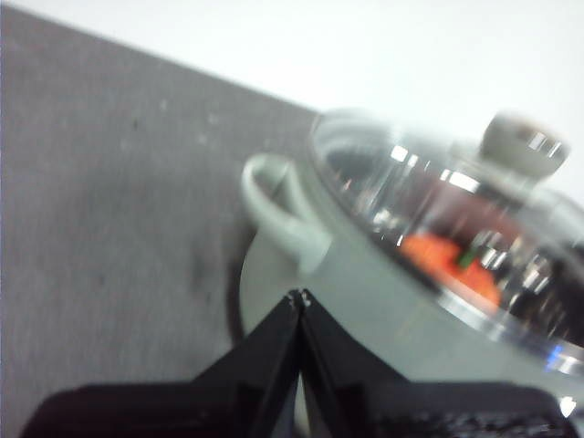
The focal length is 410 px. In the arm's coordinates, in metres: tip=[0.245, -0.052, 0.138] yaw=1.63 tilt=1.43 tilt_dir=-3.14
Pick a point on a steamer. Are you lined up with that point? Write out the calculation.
Steamer: at (366, 301)
Spot straight below the gripper: below the image
Offset right in the image ≈ 0.045 m
Offset up in the image ≈ 0.050 m
Image right, in the arm's axes = (cos(yaw), sin(yaw)) = (cos(1.63), sin(1.63)) = (-0.059, 0.998)
Image up, in the arm's axes = (-sin(yaw), cos(yaw)) = (-0.998, -0.059)
Move = offset right * image right + offset up * image up = 0.045 * (-0.059, 0.998) + 0.050 * (-0.998, -0.059) = (-0.053, 0.042) m
New position = tip + move = (0.245, -0.052) + (-0.053, 0.042) = (0.192, -0.010) m
Length of the move = sqrt((-0.053)^2 + 0.042^2) = 0.068 m
Lined up (within 0.02 m)? 0.068 >= 0.02, so no
